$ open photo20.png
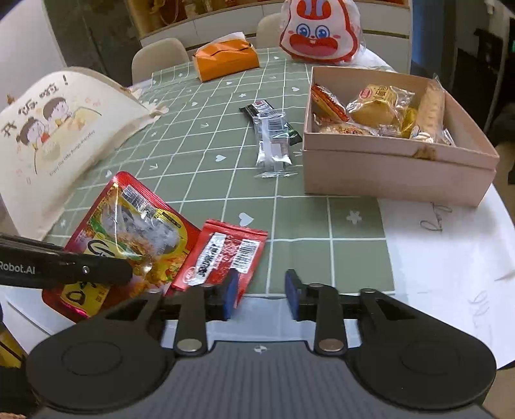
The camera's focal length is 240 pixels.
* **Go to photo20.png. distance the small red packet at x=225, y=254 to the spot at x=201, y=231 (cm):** 3.6
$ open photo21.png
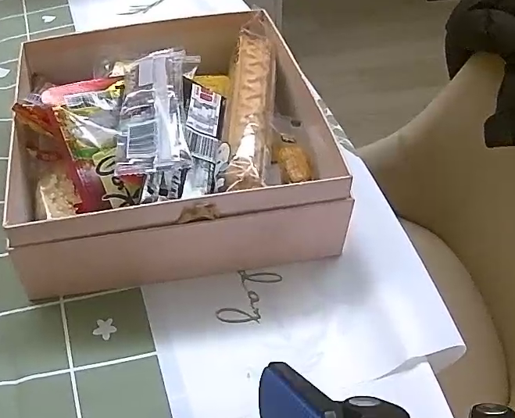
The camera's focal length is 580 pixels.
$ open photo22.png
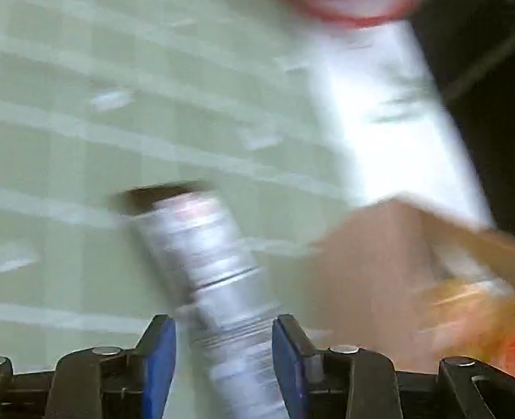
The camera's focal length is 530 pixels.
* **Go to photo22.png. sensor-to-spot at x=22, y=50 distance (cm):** 25.5
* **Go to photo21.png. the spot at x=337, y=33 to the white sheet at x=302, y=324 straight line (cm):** 184.8
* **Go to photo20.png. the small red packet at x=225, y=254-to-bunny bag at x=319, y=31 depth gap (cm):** 22.9
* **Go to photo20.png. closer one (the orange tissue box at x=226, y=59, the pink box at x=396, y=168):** pink box
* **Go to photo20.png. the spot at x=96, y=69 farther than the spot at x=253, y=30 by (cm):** 23.5
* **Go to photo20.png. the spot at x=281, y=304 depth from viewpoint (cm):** 17.1
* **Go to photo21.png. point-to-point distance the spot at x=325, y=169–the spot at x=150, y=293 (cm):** 13.4
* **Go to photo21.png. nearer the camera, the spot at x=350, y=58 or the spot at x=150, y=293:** spot at x=150, y=293
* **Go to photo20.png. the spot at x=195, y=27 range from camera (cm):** 109.0
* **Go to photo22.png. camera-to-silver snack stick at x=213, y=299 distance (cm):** 24.1
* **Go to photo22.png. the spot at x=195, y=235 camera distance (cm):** 25.3
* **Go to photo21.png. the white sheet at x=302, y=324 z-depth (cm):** 34.2
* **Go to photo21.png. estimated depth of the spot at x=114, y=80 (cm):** 38.2
